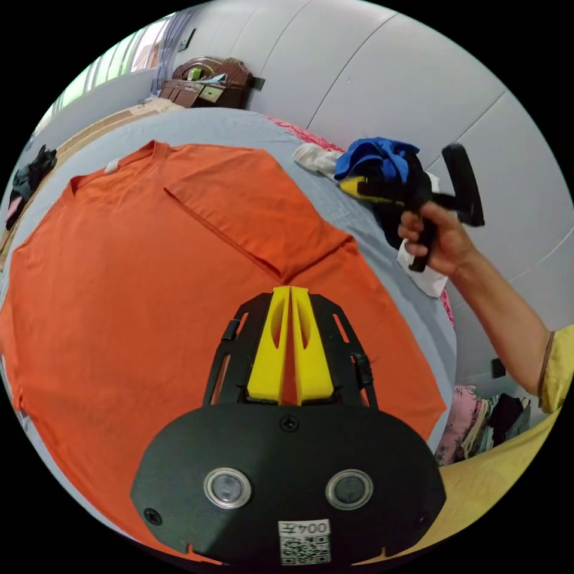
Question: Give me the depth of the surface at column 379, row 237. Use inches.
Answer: The surface at column 379, row 237 sits about 13.5 inches away.

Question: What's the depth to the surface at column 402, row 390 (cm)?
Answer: It's roughly 20.8 centimeters from the lens.

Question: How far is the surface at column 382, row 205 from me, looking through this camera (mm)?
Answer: Its depth is about 344 millimeters.

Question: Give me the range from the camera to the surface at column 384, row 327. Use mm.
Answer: It's roughly 233 millimeters from the lens.

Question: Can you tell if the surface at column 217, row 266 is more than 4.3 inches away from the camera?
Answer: Yep

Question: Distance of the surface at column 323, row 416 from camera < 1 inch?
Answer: Nope

